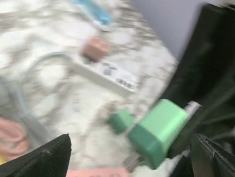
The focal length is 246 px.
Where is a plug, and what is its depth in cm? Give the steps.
Location: (157, 131)
Edges: (139, 158), (174, 103)
Apparent size = √((174 − 139)² + (158 − 103)²) = 65 px
Real size ≈ 5.3 cm
Distance from the camera = focal length × real size / apparent size = 246 × 5.3 / 65 = 20.1 cm
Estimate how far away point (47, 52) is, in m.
0.49
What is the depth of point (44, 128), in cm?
40.2
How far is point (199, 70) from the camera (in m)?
0.23
